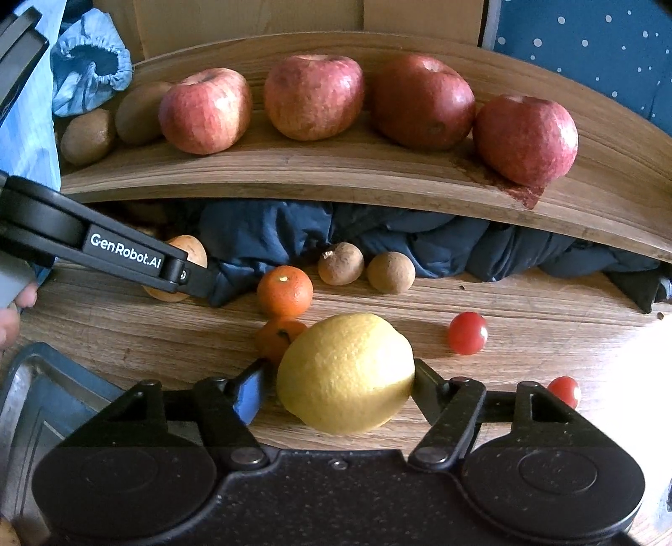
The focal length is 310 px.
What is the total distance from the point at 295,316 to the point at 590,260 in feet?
0.743

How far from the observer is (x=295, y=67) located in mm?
146

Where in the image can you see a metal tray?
(38, 386)

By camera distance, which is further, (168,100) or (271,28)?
(271,28)

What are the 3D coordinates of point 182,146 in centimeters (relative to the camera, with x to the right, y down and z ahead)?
(-10.0, -9.0, 16.6)

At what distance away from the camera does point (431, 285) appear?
0.205 m

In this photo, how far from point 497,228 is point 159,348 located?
23.1cm

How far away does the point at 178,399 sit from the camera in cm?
8.3

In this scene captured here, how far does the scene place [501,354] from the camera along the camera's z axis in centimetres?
17.3

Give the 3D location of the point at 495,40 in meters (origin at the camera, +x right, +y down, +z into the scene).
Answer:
(0.118, -0.190, 0.160)

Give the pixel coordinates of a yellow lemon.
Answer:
(346, 371)

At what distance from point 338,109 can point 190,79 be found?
4.10 inches

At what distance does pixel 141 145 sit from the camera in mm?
201

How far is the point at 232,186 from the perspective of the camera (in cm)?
16.8

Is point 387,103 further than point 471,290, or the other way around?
point 471,290

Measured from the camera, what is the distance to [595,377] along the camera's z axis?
0.158 m

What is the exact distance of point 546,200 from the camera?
161 millimetres

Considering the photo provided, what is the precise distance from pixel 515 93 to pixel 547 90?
0.031m

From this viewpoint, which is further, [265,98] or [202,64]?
[202,64]
